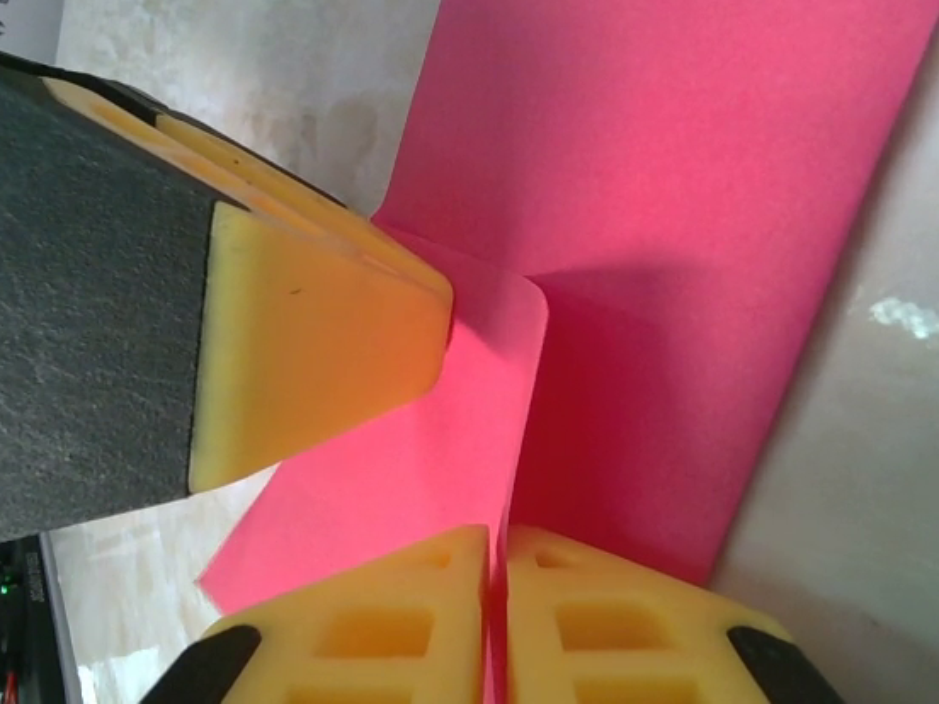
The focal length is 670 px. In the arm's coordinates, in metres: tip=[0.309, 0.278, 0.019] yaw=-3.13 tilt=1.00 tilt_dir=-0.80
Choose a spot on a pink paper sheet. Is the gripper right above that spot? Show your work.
Pink paper sheet: pixel (669, 70)
Spot straight below the gripper: (536, 549)
Error right in the picture ≈ 0.029 m
Error up in the picture ≈ 0.064 m
Picture right, in the arm's axes = (cos(yaw), sin(yaw)) = (cos(-3.13), sin(-3.13)) = (-1.000, -0.012)
Picture up, in the arm's axes = (-sin(yaw), cos(yaw)) = (0.012, -1.000)
Move = error right × picture right + error up × picture up = 0.029 × (-1.000, -0.012) + 0.064 × (0.012, -1.000) = (-0.028, -0.064) m
Target = tip + move = (0.309, 0.278) + (-0.028, -0.064) = (0.281, 0.214) m
Length of the move = √((-0.028)² + (-0.064)²) = 0.070 m
Lined up (within 0.02 m)? 0.070 ≥ 0.02, so no
